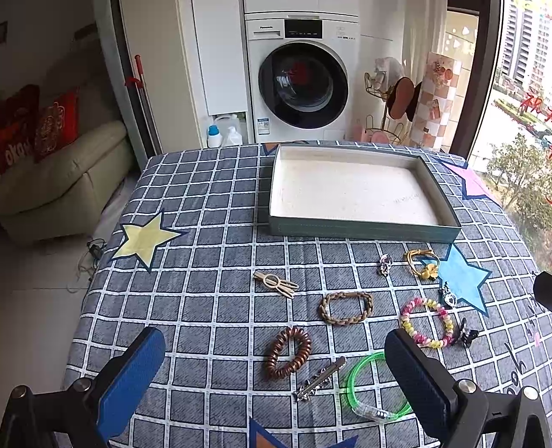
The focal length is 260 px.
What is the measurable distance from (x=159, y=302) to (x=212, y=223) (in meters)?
0.147

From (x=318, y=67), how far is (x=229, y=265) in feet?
3.892

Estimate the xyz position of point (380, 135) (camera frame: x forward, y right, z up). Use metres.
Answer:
(1.308, 0.571, 0.499)

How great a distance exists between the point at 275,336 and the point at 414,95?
1306 mm

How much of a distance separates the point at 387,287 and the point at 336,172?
249 millimetres

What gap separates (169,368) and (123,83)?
4.158 feet

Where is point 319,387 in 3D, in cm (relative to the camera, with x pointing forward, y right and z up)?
(21.7, 4.3, -15.8)

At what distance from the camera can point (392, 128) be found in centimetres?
150.5

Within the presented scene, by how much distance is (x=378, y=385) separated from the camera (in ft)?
0.700

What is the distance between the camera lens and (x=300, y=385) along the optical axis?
0.222 metres

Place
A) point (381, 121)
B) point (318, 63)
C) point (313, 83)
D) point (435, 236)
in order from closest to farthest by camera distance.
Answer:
point (435, 236) < point (318, 63) < point (313, 83) < point (381, 121)

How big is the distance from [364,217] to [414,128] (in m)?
0.990

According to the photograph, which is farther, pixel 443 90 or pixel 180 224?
pixel 443 90

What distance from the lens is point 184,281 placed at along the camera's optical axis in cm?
31.6

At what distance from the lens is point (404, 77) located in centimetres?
102.8

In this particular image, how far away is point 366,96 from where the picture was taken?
54.29 inches

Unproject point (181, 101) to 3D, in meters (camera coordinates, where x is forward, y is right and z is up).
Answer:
(1.072, -0.434, 0.581)

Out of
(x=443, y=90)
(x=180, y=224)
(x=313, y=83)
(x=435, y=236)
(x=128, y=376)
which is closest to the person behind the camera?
(x=128, y=376)

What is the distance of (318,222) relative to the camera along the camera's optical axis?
33.9 centimetres

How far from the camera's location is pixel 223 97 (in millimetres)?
1391

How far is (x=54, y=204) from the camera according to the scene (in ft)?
2.882

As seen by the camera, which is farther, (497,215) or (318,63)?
(318,63)
